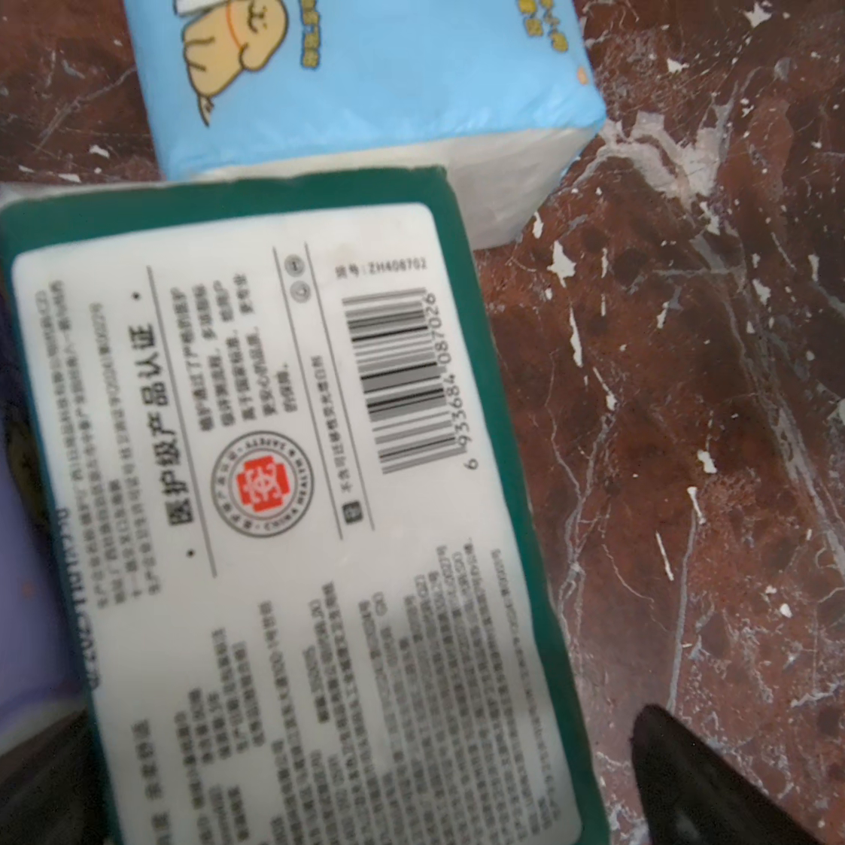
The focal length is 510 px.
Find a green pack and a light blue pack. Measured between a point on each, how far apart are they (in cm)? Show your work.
Green pack: pixel (340, 719), depth ≈ 8.6 cm
Light blue pack: pixel (280, 86), depth ≈ 9.7 cm
Offset in the image plane ≈ 10.9 cm
Depth offset = 9.7 - 8.6 = 1.1 cm
Total distance = sqrt(offset in the image plane^2 + depth offset^2) = sqrt(10.9^2 + 1.1^2) = 11.0 cm
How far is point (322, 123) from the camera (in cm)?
9.9
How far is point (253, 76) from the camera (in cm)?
9.7
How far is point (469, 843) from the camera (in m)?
0.089
